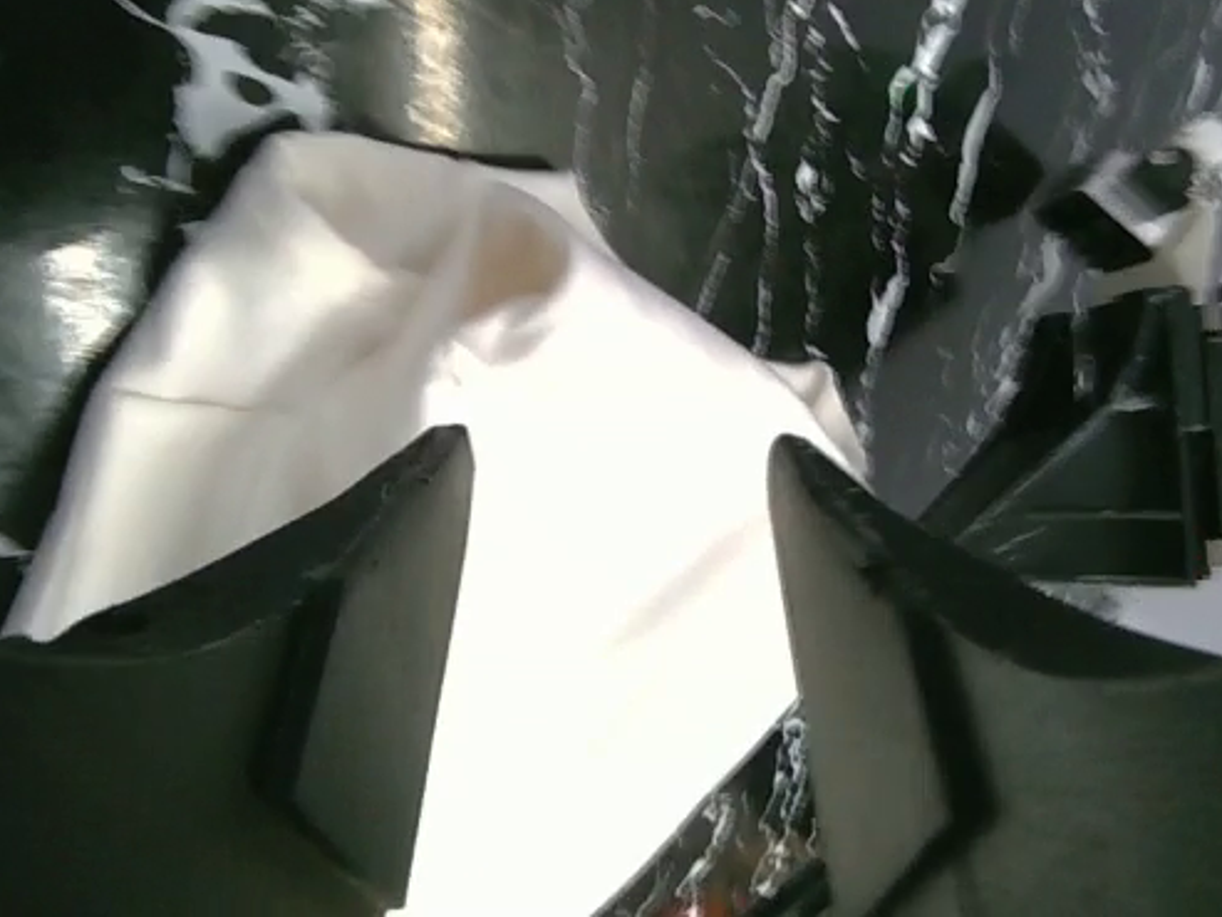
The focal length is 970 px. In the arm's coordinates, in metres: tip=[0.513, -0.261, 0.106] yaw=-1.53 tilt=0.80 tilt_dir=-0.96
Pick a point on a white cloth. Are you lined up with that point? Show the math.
White cloth: at (370, 296)
Spot straight below the gripper: (464, 352)
Error right in the picture ≈ -0.005 m
Error up in the picture ≈ 0.004 m
Picture right, in the arm's axes = (cos(yaw), sin(yaw)) = (cos(-1.53), sin(-1.53)) = (0.041, -0.999)
Picture up, in the arm's axes = (-sin(yaw), cos(yaw)) = (0.999, 0.041)
Move = error right × picture right + error up × picture up = -0.005 × (0.041, -0.999) + 0.004 × (0.999, 0.041) = (0.004, 0.005) m
Target = tip + move = (0.513, -0.261) + (0.004, 0.005) = (0.517, -0.256) m
Distance to move = √(0.004² + 0.005²) = 0.006 m
Lined up (within 0.02 m)? 0.006 < 0.02, so yes
